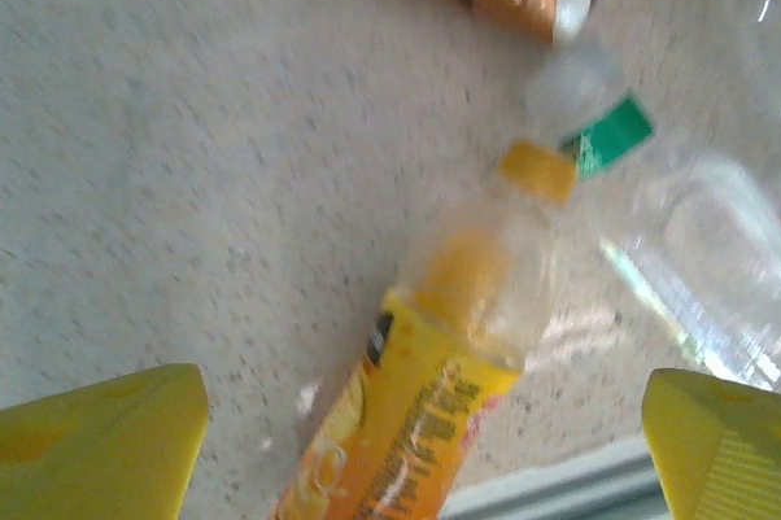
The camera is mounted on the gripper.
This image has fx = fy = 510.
With respect to the gripper tips, the lateral displacement of the yellow-labelled bottle at column 468, row 306 is 0.7 inches right.
Relative to where the gripper currently aims, the yellow label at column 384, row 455 lies 0.5 inches left and 3.6 inches down.
By my estimate, the yellow-labelled bottle at column 468, row 306 is 7.4 inches from the camera.
